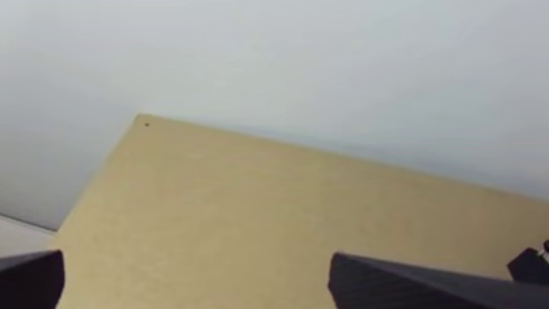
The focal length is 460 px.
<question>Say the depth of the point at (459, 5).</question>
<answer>0.557 meters</answer>
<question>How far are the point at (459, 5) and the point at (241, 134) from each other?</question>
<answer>0.377 meters</answer>
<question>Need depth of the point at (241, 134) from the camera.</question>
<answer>0.701 meters</answer>
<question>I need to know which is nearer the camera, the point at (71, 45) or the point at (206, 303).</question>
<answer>the point at (206, 303)</answer>
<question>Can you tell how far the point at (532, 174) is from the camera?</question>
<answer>0.694 meters</answer>
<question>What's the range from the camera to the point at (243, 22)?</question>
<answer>0.608 meters</answer>
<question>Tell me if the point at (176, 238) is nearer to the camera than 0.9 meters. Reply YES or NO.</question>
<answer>YES</answer>
